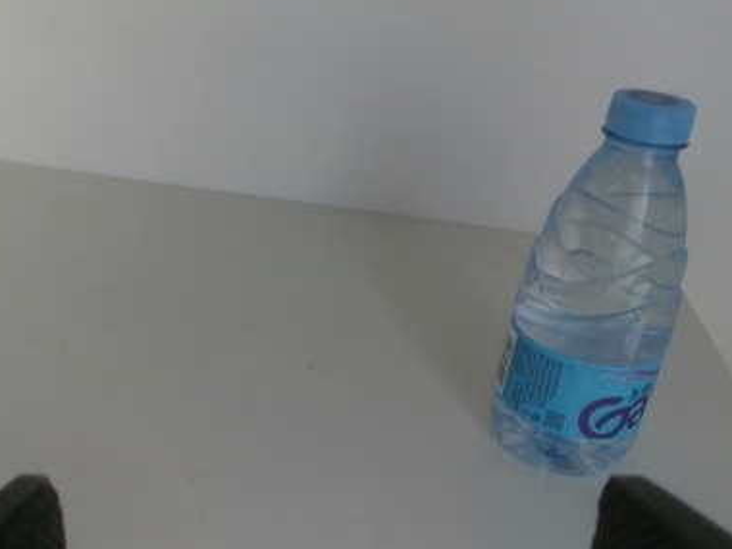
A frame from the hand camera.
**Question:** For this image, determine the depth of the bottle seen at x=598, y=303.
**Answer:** 13.6 in

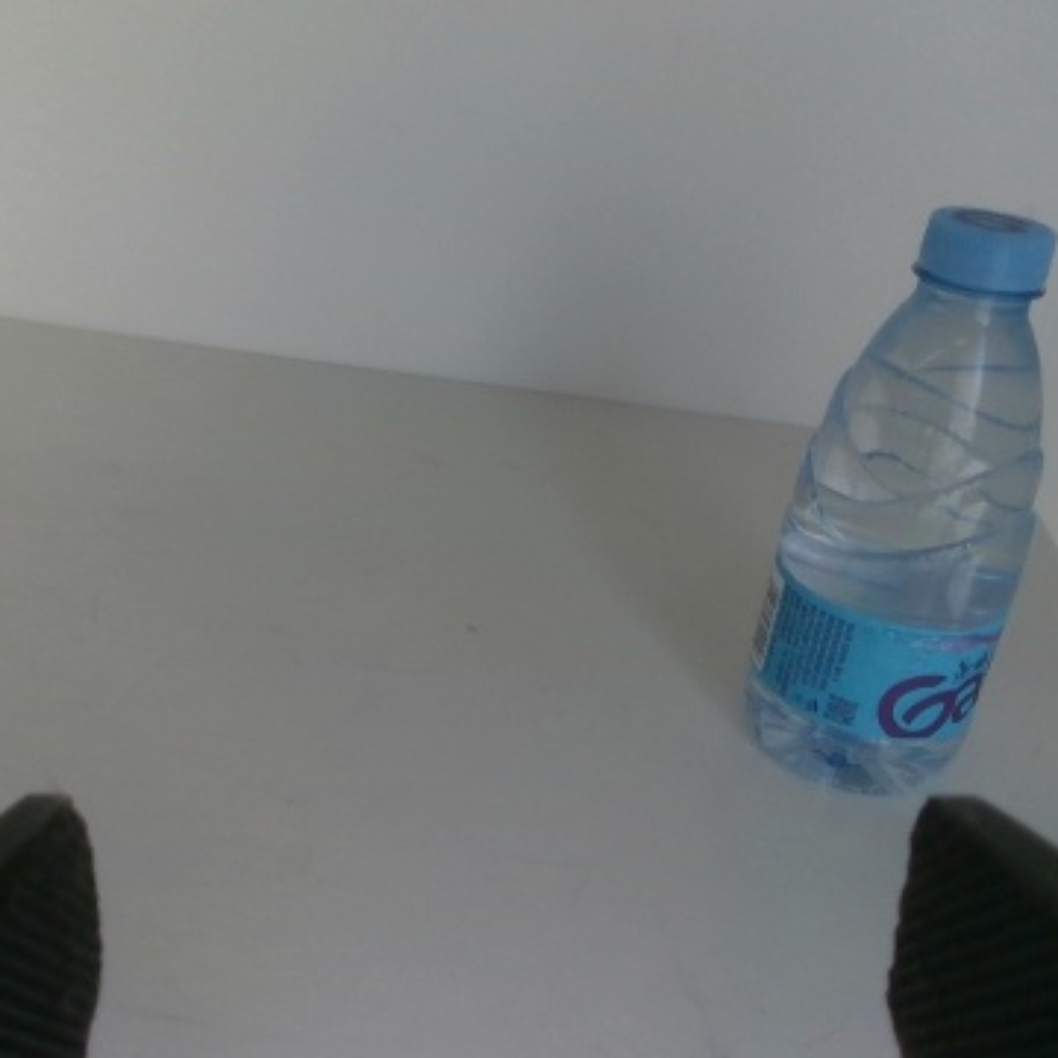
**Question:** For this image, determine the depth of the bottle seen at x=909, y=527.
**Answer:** 13.6 in

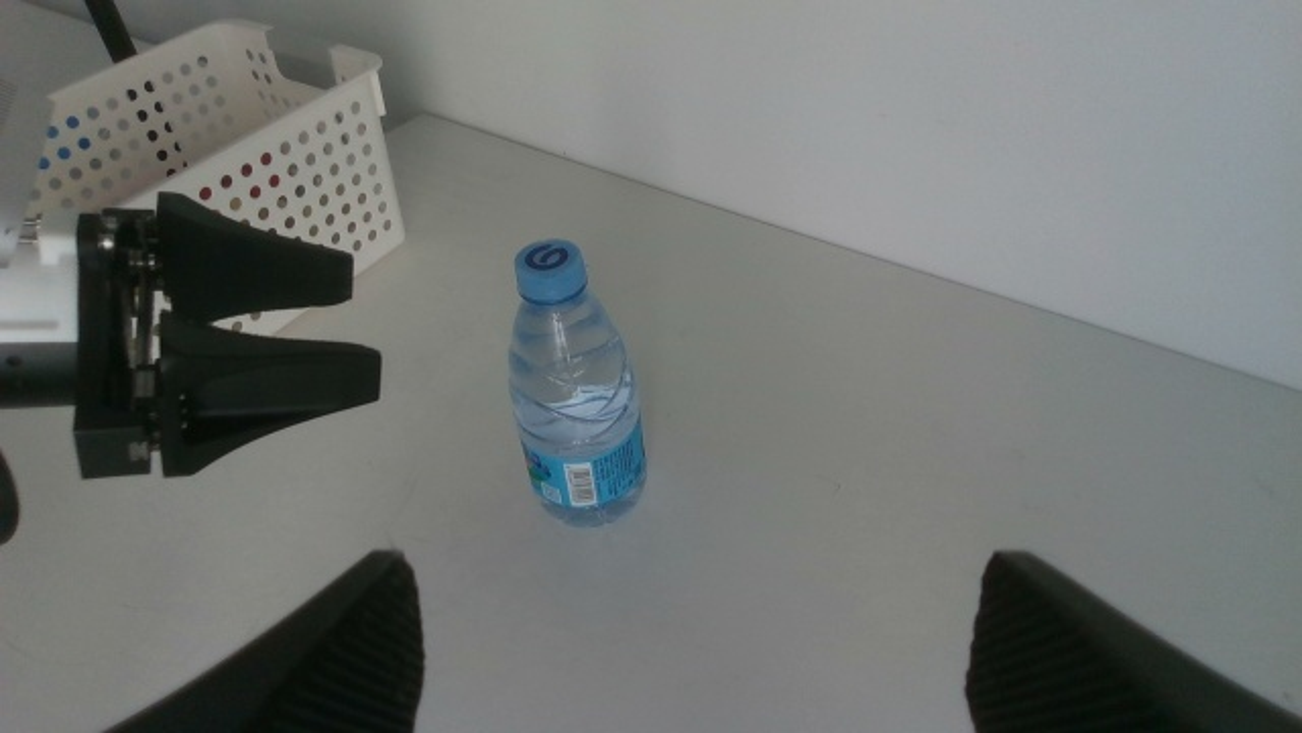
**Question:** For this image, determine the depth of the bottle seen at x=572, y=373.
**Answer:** 16.8 in

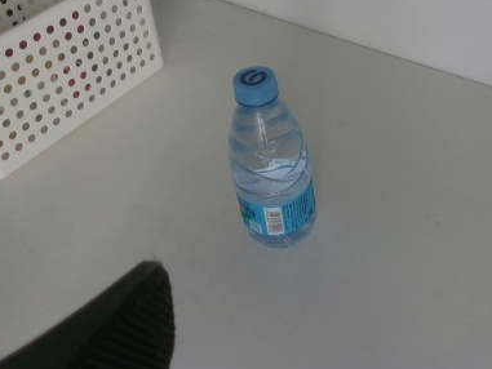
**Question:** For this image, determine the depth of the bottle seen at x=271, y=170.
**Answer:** 17.2 in

